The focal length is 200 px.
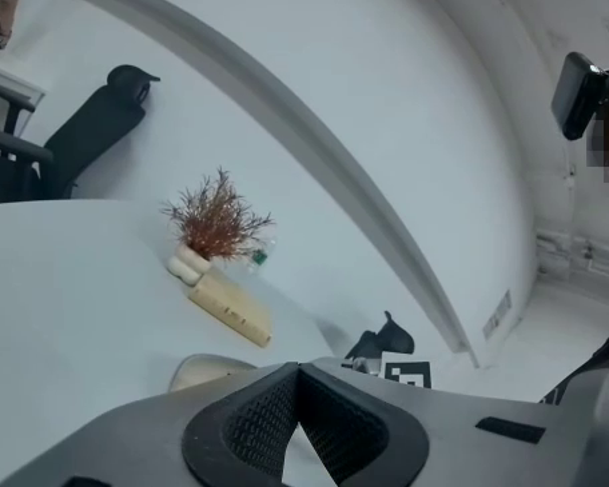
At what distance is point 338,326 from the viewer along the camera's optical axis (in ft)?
4.037

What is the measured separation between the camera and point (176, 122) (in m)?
0.791

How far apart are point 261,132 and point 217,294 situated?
82.0cm

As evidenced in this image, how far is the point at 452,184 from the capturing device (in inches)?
43.96

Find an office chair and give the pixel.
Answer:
(76,140)

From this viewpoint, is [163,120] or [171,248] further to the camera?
[163,120]

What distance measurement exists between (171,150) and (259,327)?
90.4 cm

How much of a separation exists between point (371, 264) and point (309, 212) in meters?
0.517

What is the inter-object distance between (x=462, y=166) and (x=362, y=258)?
3.020 feet

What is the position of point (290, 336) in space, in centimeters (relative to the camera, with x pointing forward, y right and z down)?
(65.9, -4.7, 32.8)

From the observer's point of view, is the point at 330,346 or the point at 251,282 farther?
the point at 330,346

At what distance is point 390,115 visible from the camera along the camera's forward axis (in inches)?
36.52

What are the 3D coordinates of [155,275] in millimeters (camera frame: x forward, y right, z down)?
(369, -322, 63)

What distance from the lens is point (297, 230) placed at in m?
1.050

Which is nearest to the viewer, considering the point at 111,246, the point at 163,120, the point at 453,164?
the point at 111,246

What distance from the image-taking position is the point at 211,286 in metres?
0.437

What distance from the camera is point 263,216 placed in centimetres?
98.9

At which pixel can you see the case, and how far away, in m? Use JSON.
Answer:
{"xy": [207, 367], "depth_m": 0.216}

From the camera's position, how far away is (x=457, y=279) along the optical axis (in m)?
1.289
